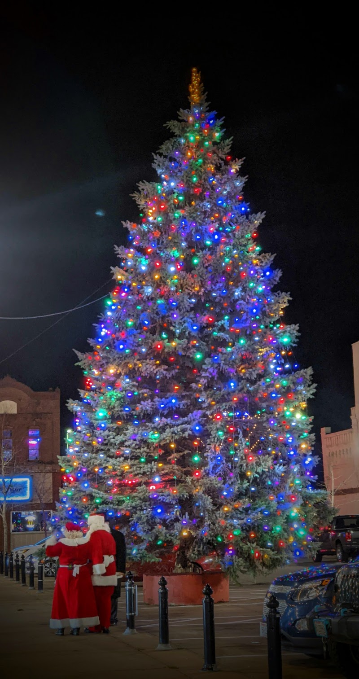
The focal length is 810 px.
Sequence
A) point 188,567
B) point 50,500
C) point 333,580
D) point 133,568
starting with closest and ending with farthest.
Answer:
point 333,580 → point 188,567 → point 133,568 → point 50,500

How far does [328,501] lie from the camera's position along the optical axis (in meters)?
19.4

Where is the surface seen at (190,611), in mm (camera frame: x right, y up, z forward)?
(208, -4951, 14750)

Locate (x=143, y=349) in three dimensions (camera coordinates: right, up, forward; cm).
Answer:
(-78, -22, 1781)

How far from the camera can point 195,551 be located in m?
16.5

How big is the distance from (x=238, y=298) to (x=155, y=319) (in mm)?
1906

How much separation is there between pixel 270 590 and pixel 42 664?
3.00 metres

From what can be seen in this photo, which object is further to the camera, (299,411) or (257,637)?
(299,411)

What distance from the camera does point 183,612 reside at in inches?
577

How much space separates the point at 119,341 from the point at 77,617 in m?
7.74

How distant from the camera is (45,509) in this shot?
52500mm

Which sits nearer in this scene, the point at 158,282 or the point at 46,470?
the point at 158,282

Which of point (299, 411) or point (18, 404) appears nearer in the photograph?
point (299, 411)

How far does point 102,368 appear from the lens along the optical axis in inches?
746

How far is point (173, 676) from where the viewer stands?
8422 millimetres

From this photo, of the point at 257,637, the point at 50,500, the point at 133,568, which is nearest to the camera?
the point at 257,637

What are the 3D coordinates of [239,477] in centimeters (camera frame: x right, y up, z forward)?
(128, -294, 1728)

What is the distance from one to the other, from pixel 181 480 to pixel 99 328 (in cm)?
433

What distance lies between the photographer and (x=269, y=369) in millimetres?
17766

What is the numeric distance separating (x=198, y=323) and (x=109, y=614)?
7.17m

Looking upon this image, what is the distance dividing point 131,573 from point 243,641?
6.65 ft

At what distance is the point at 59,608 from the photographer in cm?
1175

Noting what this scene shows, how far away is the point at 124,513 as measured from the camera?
17125mm
